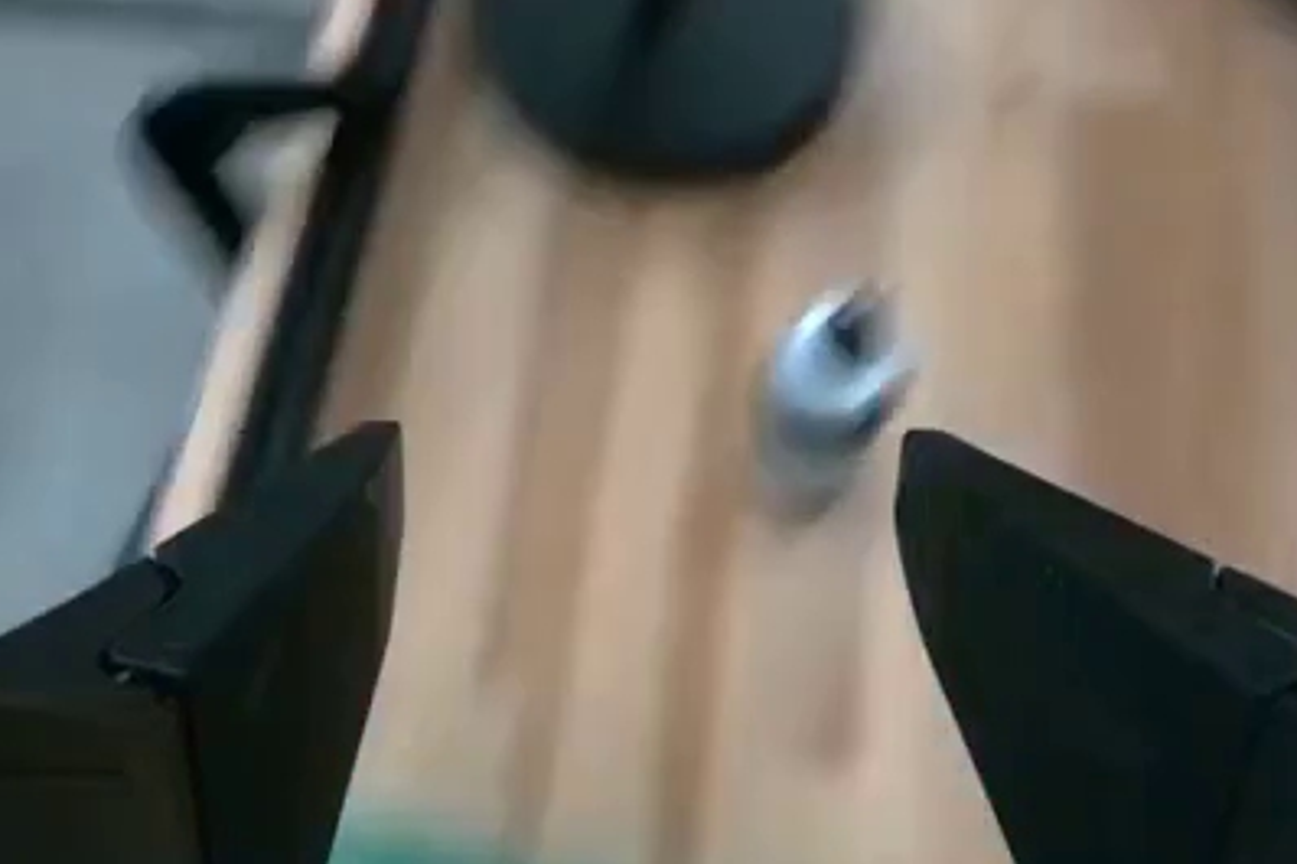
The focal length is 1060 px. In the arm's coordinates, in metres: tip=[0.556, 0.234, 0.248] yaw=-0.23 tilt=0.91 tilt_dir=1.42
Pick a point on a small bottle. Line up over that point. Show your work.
Small bottle: at (839, 373)
Spot straight below the gripper: (699, 781)
Offset right in the picture: about 0.041 m
Offset up in the picture: about 0.080 m
Picture right, in the arm's axes = (cos(yaw), sin(yaw)) = (cos(-0.23), sin(-0.23)) = (0.974, -0.228)
Picture up, in the arm's axes = (-sin(yaw), cos(yaw)) = (0.228, 0.974)
Move = offset right * picture right + offset up * picture up = 0.041 * (0.974, -0.228) + 0.080 * (0.228, 0.974) = (0.058, 0.069) m
Goal = tip + move = (0.556, 0.234) + (0.058, 0.069) = (0.614, 0.303) m
Length of the move = sqrt(0.058^2 + 0.069^2) = 0.090 m
Lined up already (within 0.02 m)? 0.090 >= 0.02, so no
